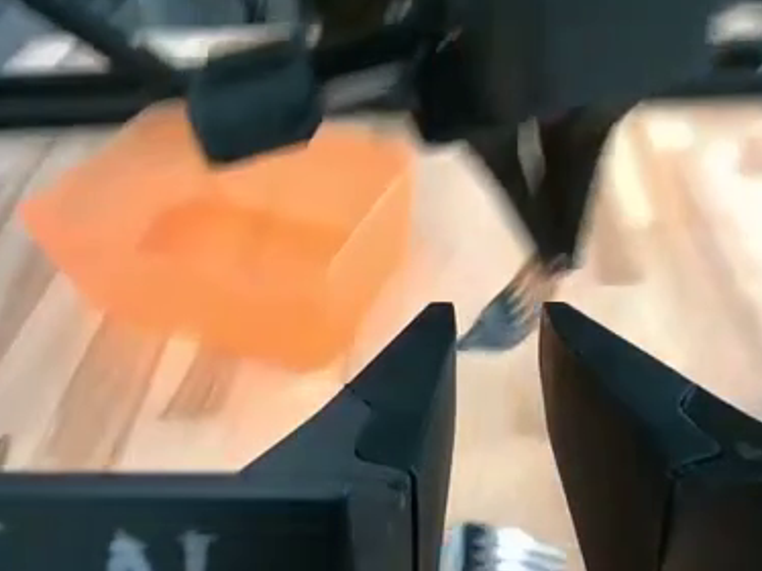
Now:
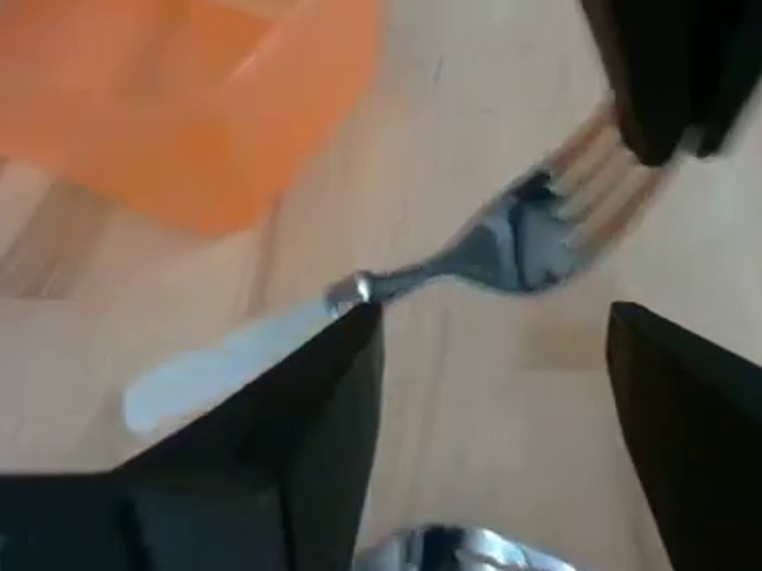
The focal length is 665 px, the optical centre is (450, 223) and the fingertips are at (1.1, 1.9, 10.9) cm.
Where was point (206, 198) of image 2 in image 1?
[308, 344]
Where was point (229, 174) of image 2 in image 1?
[323, 327]
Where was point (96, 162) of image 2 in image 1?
[231, 326]
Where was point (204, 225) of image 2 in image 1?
[303, 363]
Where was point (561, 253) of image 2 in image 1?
[517, 331]
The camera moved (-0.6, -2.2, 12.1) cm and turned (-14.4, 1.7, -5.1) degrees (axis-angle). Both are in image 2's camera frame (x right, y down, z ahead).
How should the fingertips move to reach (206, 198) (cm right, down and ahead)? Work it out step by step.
Match in image 1: (308, 344)
Lens distortion: small
Corrected for the turn = (308, 344) rotated by (14.4, -1.7, 5.1) degrees = (286, 162)
Shift in x = 286 - 206 = 80 px
Pixels from centre = 286 - 450 = -164 px
Depth = (focal length × move right - pixels from centre × move ahead) / shift = (665 × (-0.6) - (-164) × 12.1) / 80 = (-399 - (-1984.4)) / 80 = 1585.4 / 80 = 19.8 cm
Right of the camera = (x - centre x) × depth / focal length = (206 - 450) × 19.8 / 665 = -7.3 cm
Down from the camera = (y - centre y) × depth / focal length = (198 - 223) × 19.8 / 665 = -0.7 cm
From the fingertips = (right, down, depth) - fingertips = (-7.3, -0.7, 19.8) - (1.1, 1.9, 10.9) = (-8.4, -2.6, 8.9) cm
Would the fingertips close on that exact spot? no
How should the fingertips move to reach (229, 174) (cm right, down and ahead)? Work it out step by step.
Match in image 1: (323, 327)
Lens distortion: small
Corrected for the turn = (323, 327) rotated by (14.4, -1.7, 5.1) degrees = (302, 147)
Shift in x = 302 - 229 = 73 px
Pixels from centre = 302 - 450 = -148 px
Depth = (focal length × move right - pixels from centre × move ahead) / shift = (665 × (-0.6) - (-148) × 12.1) / 73 = (-399 - (-1790.8)) / 73 = 1391.8 / 73 = 19.1 cm
Right of the camera = (x - centre x) × depth / focal length = (229 - 450) × 19.1 / 665 = -6.3 cm
Down from the camera = (y - centre y) × depth / focal length = (174 - 223) × 19.1 / 665 = -1.4 cm
From the fingertips = (right, down, depth) - fingertips = (-6.3, -1.4, 19.1) - (1.1, 1.9, 10.9) = (-7.4, -3.3, 8.2) cm
Would the fingertips close on that exact spot? no
